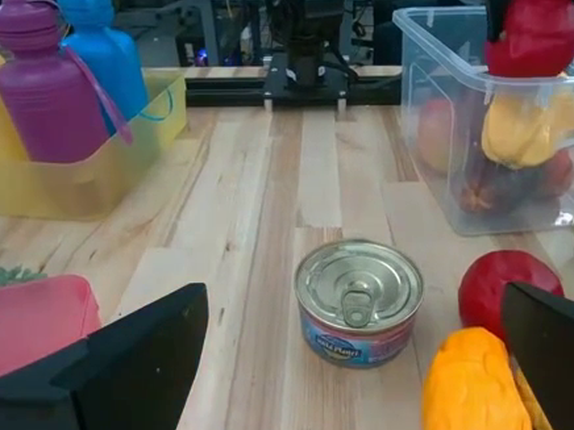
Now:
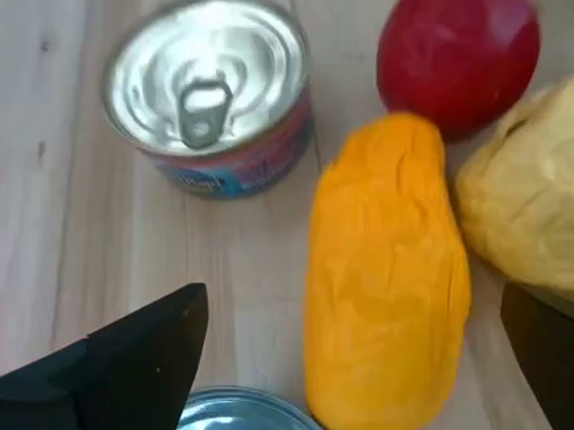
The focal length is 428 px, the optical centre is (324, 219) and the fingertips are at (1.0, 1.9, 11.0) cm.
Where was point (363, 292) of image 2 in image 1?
out of view
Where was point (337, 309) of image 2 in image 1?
out of view
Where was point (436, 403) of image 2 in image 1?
out of view
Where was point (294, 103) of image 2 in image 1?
[413, 312]
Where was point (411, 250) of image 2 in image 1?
[497, 408]
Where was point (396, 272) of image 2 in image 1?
[489, 421]
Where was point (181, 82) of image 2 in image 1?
[342, 286]
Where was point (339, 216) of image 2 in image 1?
[450, 381]
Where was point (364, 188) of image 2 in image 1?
[464, 367]
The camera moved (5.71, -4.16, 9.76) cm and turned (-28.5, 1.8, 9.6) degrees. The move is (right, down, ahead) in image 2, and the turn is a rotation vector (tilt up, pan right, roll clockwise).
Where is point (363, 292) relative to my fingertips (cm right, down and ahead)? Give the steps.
Match in image 1: out of view, so can't triangulate
Estimated depth: about 12.3 cm
Right of the camera = (x - centre x) * depth / focal length = (363 - 324) * 12.3 / 428 = 1.1 cm
Down from the camera = (y - centre y) * depth / focal length = (292 - 219) * 12.3 / 428 = 2.1 cm
From the fingertips = (right, down, depth) - fingertips = (1.1, 2.1, 12.3) - (1.0, 1.9, 11.0) = (0.1, 0.2, 1.3) cm
Would the fingertips close on that exact spot? maybe
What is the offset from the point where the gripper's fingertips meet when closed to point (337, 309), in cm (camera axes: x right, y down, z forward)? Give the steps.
Match in image 1: out of view, so can't triangulate
Estimated depth: about 12.3 cm
Right of the camera = (x - centre x) * depth / focal length = (337 - 324) * 12.3 / 428 = 0.4 cm
Down from the camera = (y - centre y) * depth / focal length = (309 - 219) * 12.3 / 428 = 2.6 cm
From the fingertips = (right, down, depth) - fingertips = (0.4, 2.6, 12.3) - (1.0, 1.9, 11.0) = (-0.6, 0.7, 1.3) cm
Would the fingertips close on that exact spot? maybe
